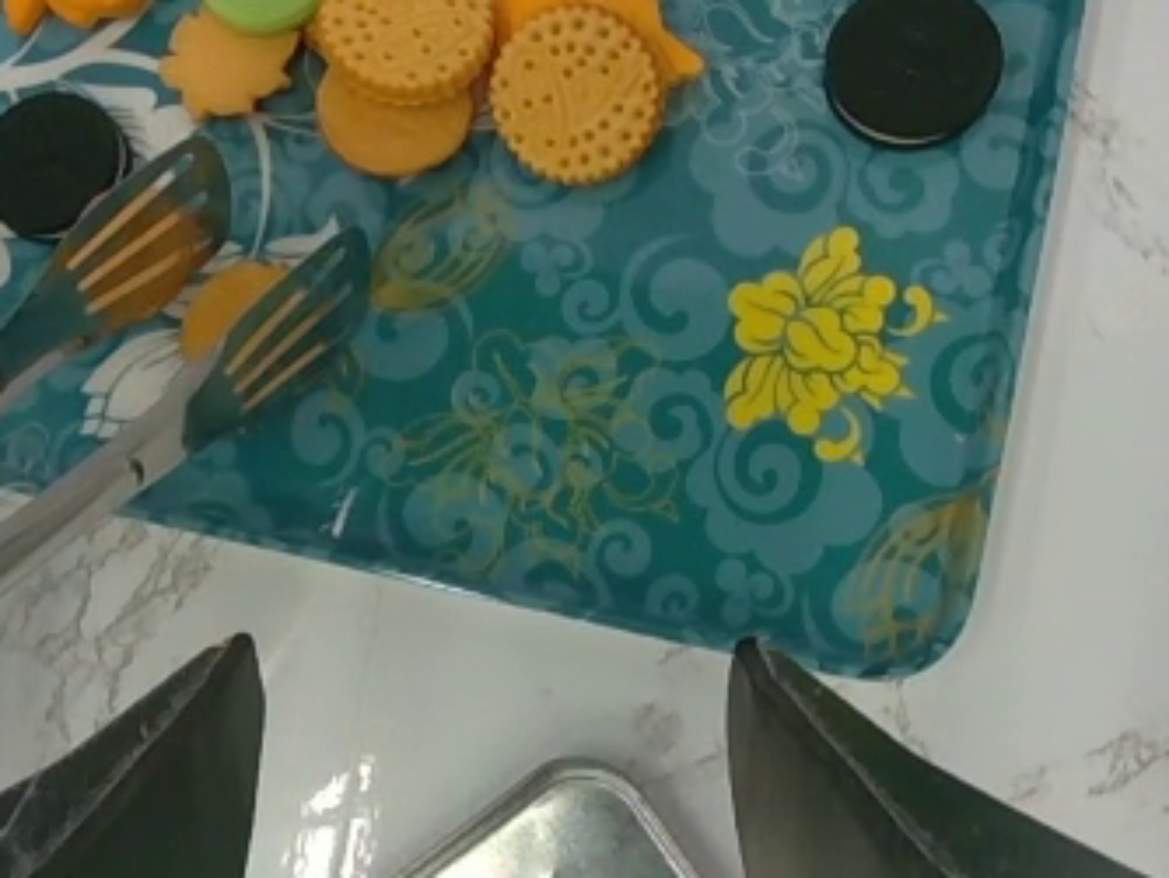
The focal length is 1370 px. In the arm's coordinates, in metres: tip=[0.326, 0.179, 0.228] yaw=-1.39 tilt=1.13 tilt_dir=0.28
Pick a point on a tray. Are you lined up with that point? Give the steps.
Tray: at (530, 439)
Where the gripper would land if lowered vertically: (665, 781)
Offset right in the image ≈ -0.032 m
Offset up in the image ≈ 0.092 m
Image right, in the arm's axes = (cos(yaw), sin(yaw)) = (cos(-1.39), sin(-1.39)) = (0.180, -0.984)
Image up, in the arm's axes = (-sin(yaw), cos(yaw)) = (0.984, 0.180)
Move = offset right * image right + offset up * image up = -0.032 * (0.180, -0.984) + 0.092 * (0.984, 0.180) = (0.085, 0.048) m
New position = tip + move = (0.326, 0.179) + (0.085, 0.048) = (0.411, 0.227) m
Distance to move = sqrt(0.085^2 + 0.048^2) = 0.098 m
Lined up (within 0.02 m)? 0.098 >= 0.02, so no
